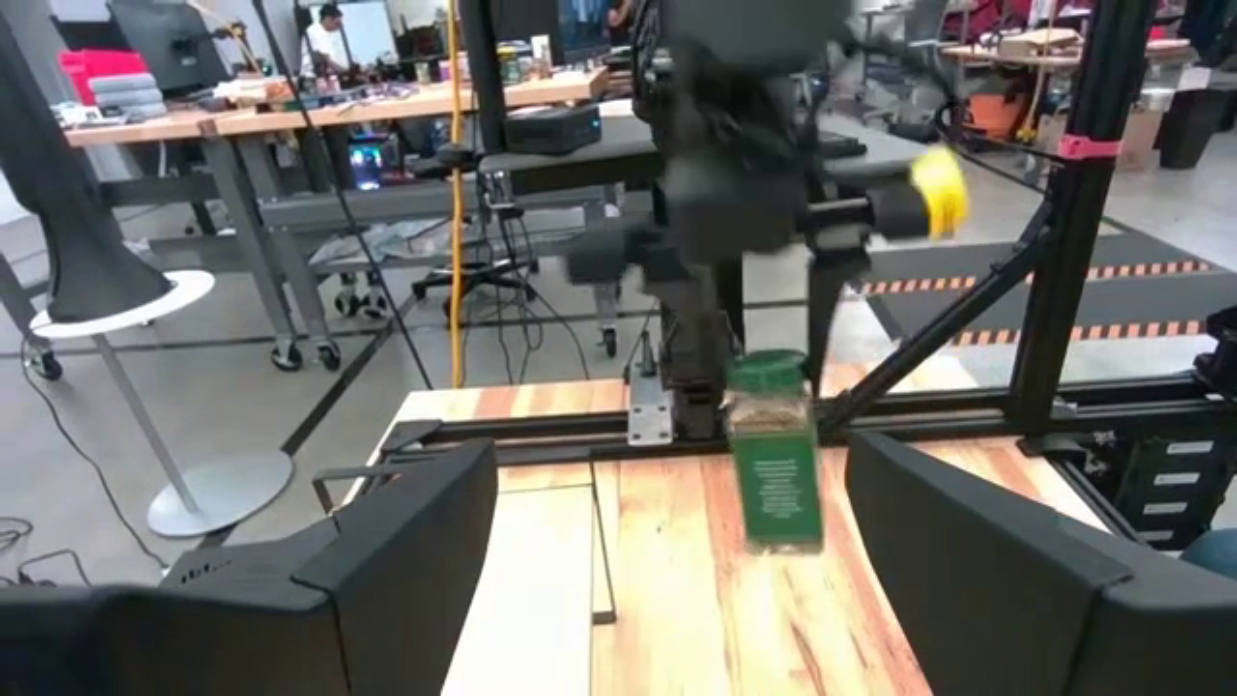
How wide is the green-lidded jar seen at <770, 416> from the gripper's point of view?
~44 millimetres.
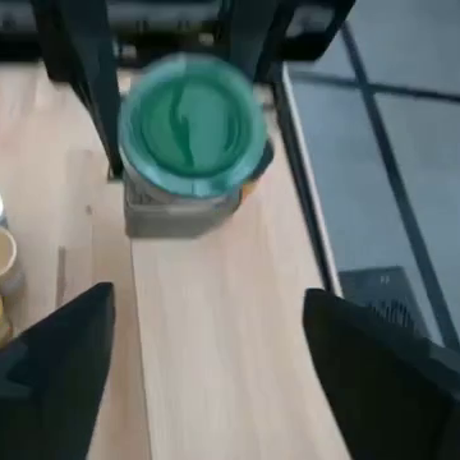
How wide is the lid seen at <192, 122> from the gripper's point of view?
~44 millimetres.
